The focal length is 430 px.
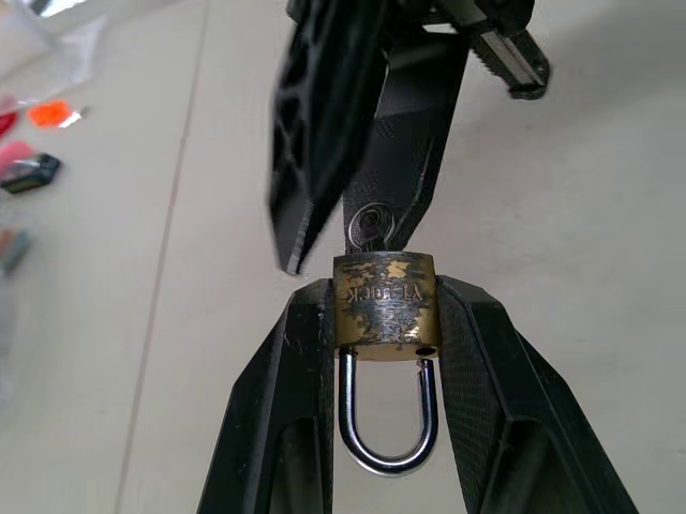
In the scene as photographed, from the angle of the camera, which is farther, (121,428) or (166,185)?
(166,185)

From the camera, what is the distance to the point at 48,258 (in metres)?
0.312

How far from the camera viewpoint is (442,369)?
92 millimetres

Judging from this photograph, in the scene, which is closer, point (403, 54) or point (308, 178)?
point (308, 178)

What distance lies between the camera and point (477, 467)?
0.067 metres

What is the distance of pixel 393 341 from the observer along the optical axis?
88 millimetres

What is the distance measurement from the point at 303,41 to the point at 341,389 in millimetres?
83

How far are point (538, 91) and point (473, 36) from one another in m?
0.033

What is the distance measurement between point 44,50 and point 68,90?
142 millimetres

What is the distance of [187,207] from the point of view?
0.971 ft

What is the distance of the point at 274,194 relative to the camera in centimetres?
10.4

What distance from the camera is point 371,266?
95 millimetres

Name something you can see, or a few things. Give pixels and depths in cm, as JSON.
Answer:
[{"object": "key", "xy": [370, 224], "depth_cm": 11.1}, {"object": "padlock", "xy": [385, 302], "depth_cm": 9.1}]

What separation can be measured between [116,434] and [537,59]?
0.814ft

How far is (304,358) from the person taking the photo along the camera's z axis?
68 millimetres

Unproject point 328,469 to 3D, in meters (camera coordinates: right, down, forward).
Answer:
(-0.002, 0.033, 0.065)

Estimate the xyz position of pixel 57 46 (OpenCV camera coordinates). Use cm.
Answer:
(-37.3, -27.9, 54.6)

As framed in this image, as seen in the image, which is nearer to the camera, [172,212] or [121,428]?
[121,428]
